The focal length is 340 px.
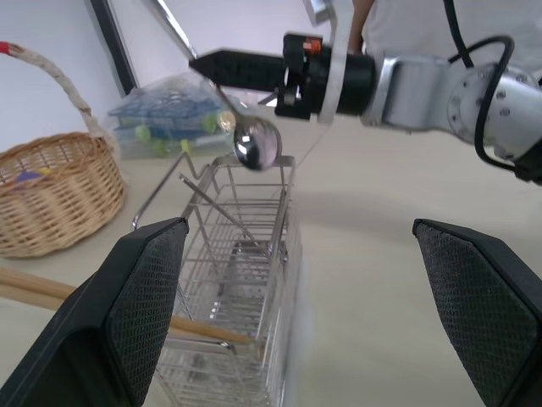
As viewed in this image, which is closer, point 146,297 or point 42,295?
point 146,297

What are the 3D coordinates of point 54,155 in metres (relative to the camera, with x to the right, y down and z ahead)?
(-0.354, -0.083, 0.547)

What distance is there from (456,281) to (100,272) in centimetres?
7.9

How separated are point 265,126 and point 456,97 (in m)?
0.143

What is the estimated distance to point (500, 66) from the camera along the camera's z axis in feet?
0.730

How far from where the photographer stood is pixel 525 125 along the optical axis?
0.234 m

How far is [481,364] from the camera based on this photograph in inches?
2.78

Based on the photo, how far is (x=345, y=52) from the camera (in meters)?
0.239

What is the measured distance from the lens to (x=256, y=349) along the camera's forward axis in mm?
177

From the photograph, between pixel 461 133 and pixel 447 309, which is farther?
pixel 461 133

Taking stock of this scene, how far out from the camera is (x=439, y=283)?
0.293 feet

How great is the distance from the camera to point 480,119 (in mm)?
235

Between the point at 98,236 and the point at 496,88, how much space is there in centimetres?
47.8

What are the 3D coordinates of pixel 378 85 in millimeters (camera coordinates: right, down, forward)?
(80, -90, 247)

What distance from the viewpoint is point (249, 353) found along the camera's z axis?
179mm

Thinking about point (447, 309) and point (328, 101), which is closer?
point (447, 309)

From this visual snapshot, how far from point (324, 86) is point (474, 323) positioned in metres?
0.210
